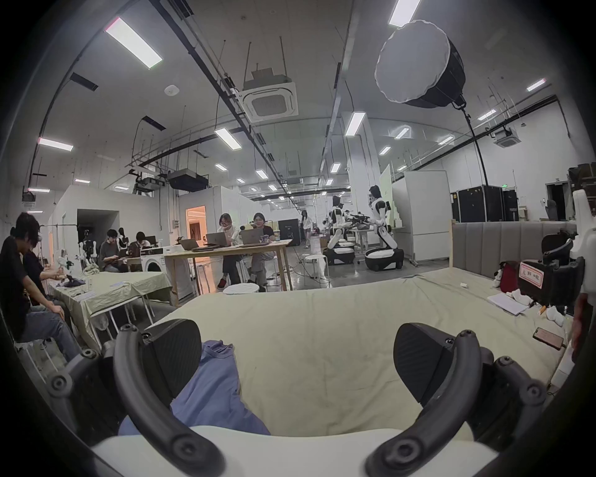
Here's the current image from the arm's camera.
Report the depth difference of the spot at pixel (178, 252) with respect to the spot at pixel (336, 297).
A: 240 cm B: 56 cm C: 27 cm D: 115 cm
D
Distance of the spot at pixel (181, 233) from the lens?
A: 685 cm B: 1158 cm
A
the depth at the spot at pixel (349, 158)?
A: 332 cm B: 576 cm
B
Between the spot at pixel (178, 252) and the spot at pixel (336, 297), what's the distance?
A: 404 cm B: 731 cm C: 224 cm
C
